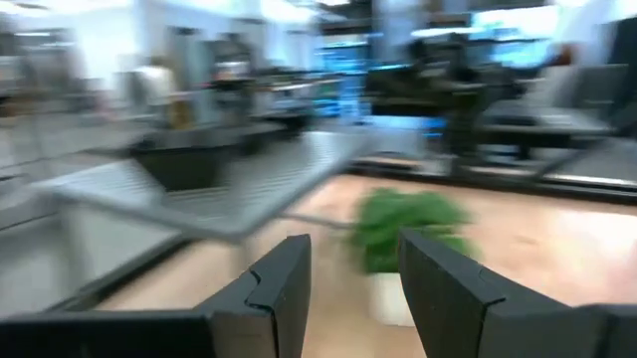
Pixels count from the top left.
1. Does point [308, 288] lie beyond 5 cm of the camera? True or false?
true
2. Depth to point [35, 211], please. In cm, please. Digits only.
234.0
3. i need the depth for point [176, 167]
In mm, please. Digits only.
260
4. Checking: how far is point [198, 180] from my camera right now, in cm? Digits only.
27.0
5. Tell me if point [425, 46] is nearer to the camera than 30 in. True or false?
true
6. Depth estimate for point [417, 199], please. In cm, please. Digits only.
29.8
